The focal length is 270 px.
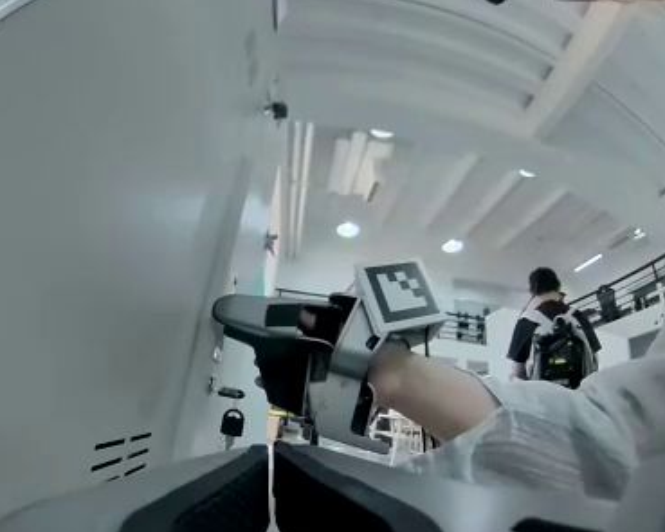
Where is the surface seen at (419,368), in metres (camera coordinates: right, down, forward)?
(0.072, 0.080, 0.212)

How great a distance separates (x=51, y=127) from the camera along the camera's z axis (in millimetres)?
56

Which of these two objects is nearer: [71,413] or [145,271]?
[71,413]

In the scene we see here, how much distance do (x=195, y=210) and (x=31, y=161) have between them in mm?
140

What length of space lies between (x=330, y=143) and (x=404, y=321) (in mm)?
4922

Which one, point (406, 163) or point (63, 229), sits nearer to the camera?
point (63, 229)

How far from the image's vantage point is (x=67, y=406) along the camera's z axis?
0.064 metres

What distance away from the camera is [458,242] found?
625.3cm

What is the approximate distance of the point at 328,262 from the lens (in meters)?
6.553

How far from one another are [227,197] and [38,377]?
0.829 feet

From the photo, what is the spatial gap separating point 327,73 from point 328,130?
123.82 inches

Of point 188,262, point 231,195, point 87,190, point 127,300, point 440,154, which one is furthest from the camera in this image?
point 440,154

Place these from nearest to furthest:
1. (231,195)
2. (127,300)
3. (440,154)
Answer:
1. (127,300)
2. (231,195)
3. (440,154)

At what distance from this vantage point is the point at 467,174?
197.61 inches

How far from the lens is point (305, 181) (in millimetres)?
5165

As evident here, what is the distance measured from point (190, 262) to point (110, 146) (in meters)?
0.114

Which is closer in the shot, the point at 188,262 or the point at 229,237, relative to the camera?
the point at 188,262

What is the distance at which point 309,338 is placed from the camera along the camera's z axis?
218 millimetres

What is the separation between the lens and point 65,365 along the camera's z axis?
0.216 ft

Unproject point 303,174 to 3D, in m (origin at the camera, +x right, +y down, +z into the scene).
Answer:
(-0.483, -1.696, 5.004)

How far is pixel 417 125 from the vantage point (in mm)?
1641

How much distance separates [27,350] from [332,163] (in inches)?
207.80

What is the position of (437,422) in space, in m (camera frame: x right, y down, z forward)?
(0.088, 0.119, 0.196)
